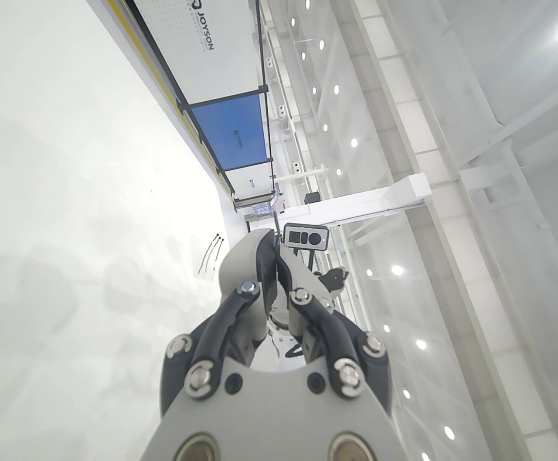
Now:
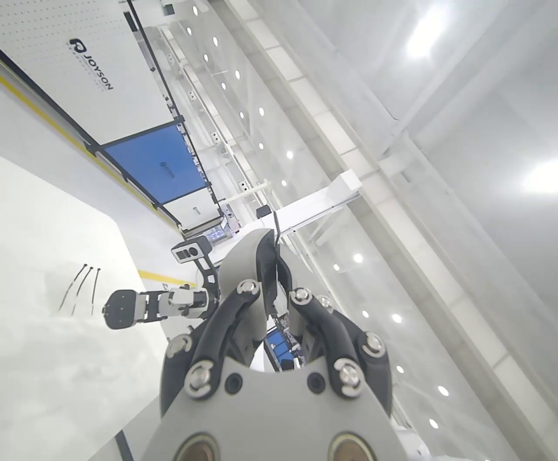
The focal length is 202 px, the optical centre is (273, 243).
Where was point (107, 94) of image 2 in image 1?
[207, 54]
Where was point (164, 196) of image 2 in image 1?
[228, 163]
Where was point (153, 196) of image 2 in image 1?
[219, 161]
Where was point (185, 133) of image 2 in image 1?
[263, 104]
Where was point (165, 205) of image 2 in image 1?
[226, 172]
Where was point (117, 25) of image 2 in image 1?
out of view
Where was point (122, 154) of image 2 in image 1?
[204, 116]
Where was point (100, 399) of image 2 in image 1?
hidden
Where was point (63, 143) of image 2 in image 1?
[158, 94]
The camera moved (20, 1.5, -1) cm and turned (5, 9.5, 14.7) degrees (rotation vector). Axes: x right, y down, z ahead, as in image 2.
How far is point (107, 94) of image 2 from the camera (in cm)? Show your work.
Match in image 1: (207, 54)
Lens distortion: too large to triangulate
Depth ≈ 155.7 cm
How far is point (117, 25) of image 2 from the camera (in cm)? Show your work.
Match in image 1: out of view, so can't triangulate
Depth ≈ 124.8 cm
